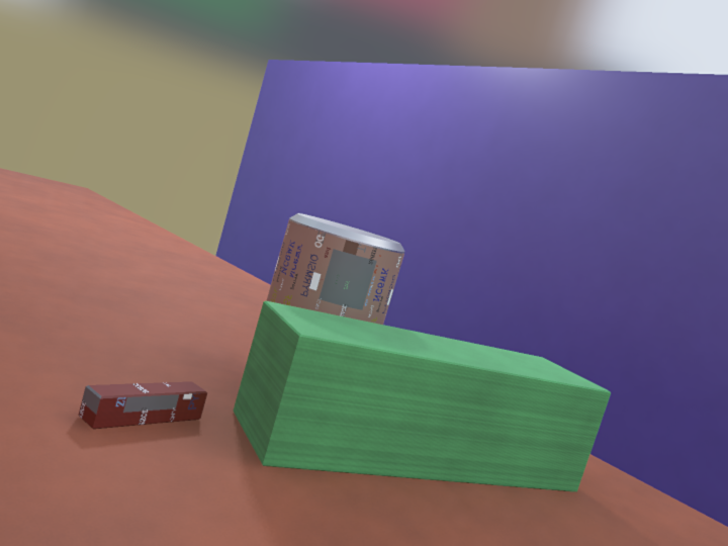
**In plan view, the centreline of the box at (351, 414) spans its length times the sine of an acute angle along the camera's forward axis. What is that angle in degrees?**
25

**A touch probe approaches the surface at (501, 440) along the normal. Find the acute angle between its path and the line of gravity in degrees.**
90

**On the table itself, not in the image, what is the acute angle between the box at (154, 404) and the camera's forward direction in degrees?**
39

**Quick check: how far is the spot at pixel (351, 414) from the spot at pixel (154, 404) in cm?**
9.2

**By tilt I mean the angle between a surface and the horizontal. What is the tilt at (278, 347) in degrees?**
90

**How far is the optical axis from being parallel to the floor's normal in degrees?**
84

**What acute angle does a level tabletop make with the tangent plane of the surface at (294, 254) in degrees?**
90

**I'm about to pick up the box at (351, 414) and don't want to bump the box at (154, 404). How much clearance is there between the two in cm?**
2.0

